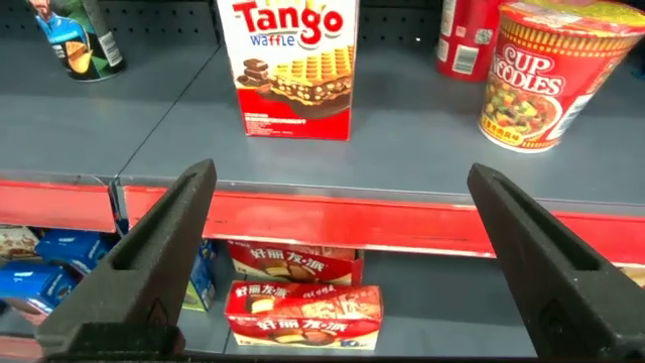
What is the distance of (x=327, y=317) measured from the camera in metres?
0.497

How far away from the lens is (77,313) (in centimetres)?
6.5

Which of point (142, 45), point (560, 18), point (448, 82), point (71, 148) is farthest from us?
point (142, 45)

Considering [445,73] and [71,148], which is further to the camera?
[445,73]

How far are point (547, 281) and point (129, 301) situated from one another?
0.311ft

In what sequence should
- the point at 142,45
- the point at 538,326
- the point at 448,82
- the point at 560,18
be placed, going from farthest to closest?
the point at 142,45 → the point at 448,82 → the point at 560,18 → the point at 538,326

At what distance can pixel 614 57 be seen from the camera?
0.732 feet

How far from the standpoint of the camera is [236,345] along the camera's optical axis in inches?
22.56

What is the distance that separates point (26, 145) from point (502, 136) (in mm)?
437

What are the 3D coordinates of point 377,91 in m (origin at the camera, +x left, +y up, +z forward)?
(-0.063, 0.100, 0.374)

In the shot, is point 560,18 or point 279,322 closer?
point 560,18

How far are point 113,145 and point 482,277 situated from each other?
2.190ft

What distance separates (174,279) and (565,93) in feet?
0.929

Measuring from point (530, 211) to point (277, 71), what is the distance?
22.5 centimetres

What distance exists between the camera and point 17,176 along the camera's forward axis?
0.284m

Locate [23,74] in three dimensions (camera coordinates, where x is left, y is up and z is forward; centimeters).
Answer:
(38.9, 13.9, 43.0)

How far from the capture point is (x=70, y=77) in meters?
0.418

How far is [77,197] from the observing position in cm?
27.6

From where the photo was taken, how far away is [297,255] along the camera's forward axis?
0.589 meters

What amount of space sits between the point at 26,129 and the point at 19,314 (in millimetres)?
467

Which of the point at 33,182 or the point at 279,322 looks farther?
the point at 279,322

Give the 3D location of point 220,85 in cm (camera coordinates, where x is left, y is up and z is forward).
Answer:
(12.0, 11.3, 39.3)

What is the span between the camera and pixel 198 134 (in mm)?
319
